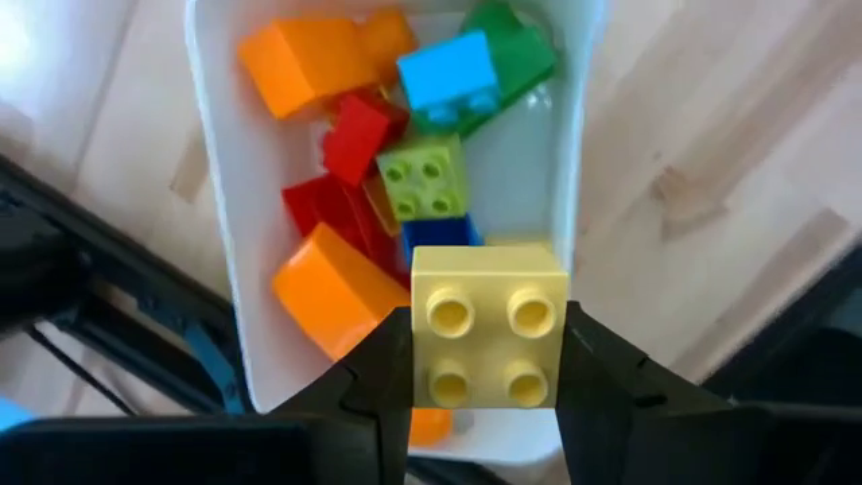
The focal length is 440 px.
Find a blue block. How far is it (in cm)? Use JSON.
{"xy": [450, 82], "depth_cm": 15.4}
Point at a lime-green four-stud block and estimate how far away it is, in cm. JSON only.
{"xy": [423, 170], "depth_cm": 17.7}
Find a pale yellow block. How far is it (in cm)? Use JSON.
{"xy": [489, 290], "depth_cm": 8.8}
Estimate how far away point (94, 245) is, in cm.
25.4
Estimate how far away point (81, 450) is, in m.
0.035
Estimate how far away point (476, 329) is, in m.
0.090
